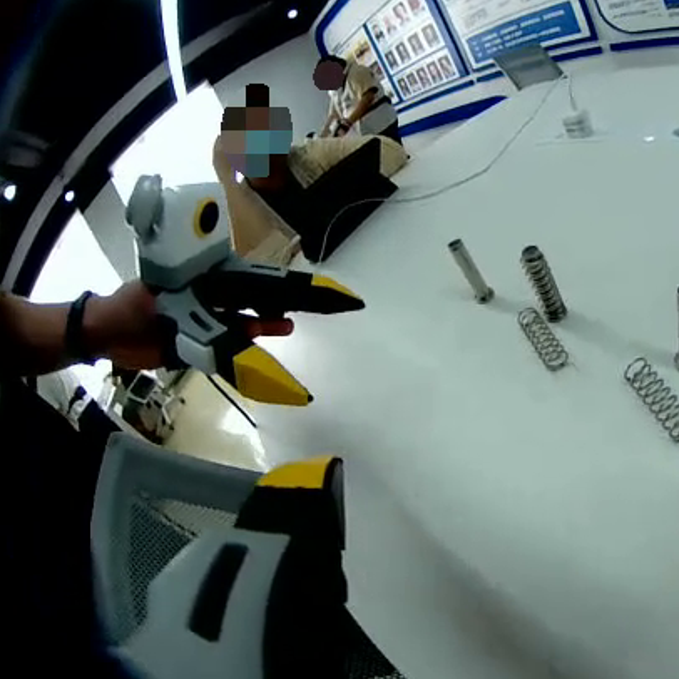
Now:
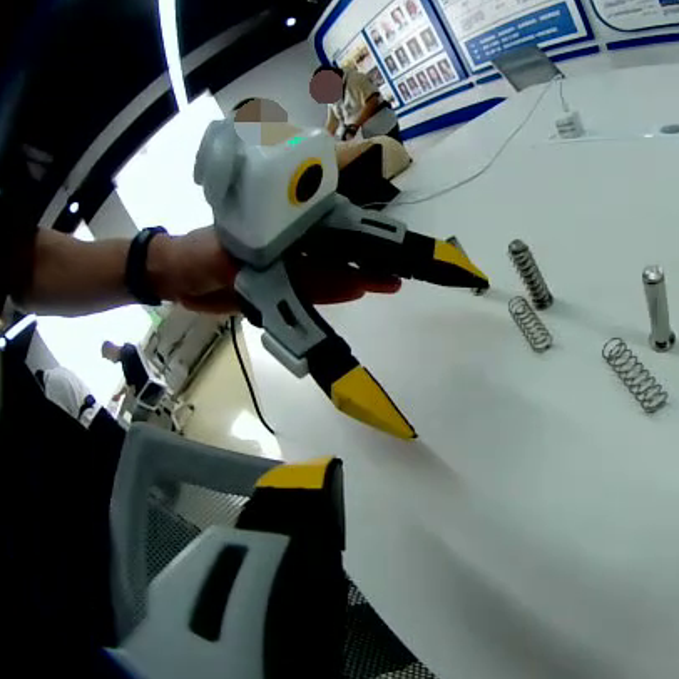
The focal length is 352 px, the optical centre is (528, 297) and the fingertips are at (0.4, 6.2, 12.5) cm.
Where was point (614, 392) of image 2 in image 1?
[636, 416]
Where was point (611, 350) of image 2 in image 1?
[635, 372]
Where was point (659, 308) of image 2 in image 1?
out of view
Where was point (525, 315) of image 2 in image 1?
[537, 328]
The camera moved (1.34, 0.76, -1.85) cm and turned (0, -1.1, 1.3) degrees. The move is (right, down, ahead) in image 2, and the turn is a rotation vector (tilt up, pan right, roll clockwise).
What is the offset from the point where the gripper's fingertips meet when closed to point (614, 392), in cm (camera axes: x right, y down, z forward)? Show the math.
Same point in image 1: (636, 416)
Lens distortion: too large to triangulate
Depth by eye ≈ 19.4 cm
Right of the camera ≈ 5.0 cm
Down from the camera ≈ 5.5 cm
Offset = (right, down, depth) - fingertips = (5.0, 5.5, 19.4) - (0.4, 6.2, 12.5) = (4.6, -0.7, 6.9) cm
Is that point where the fingertips would close? no
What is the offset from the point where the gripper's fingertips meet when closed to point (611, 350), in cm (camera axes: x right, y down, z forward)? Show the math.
Same point in image 1: (635, 372)
Lens distortion: small
With the camera's turn undone = (635, 372) rotated by (0, 1.1, -1.3) degrees = (644, 370)
Shift in x = 644 - 611 = 33 px
Pixels from centre = 644 - 528 = 116 px
Depth = (focal length * move right - pixels from centre * move ahead) / shift = (352 * 1.34 - 116 * (-1.85)) / 33 = (471.68 - (-214.6)) / 33 = 686.28 / 33 = 20.8 cm
Right of the camera = (x - centre x) * depth / focal length = (611 - 528) * 20.8 / 352 = 4.9 cm
Down from the camera = (y - centre y) * depth / focal length = (350 - 297) * 20.8 / 352 = 3.1 cm
Offset = (right, down, depth) - fingertips = (4.9, 3.1, 20.8) - (0.4, 6.2, 12.5) = (4.5, -3.1, 8.3) cm
Is that point where the fingertips would close? no
